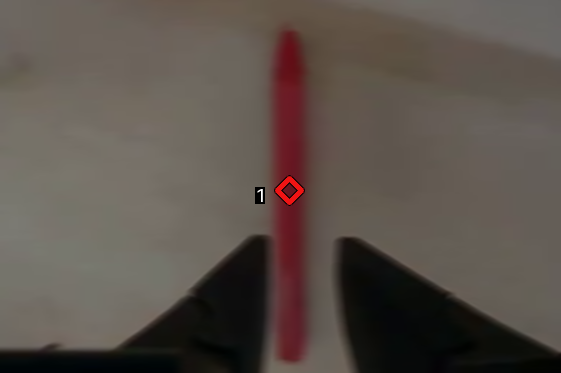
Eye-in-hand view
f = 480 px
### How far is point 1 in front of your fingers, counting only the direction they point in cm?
2.3 cm

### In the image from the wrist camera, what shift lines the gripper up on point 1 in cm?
0.5 cm left and 0.9 cm up

